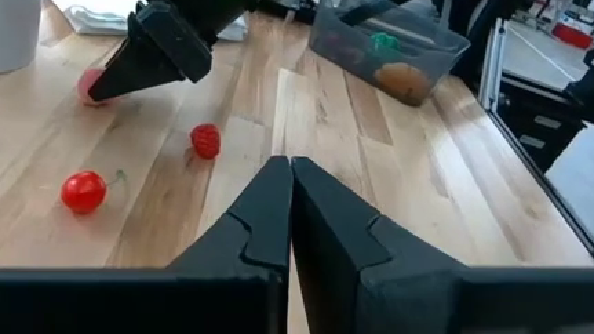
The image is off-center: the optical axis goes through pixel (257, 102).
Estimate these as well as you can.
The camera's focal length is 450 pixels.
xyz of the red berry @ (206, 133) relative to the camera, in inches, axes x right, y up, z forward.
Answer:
[-1.6, -1.0, 13.9]
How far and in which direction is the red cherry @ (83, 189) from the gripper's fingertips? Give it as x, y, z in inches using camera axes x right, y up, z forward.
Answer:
[-4.4, -1.3, 6.0]
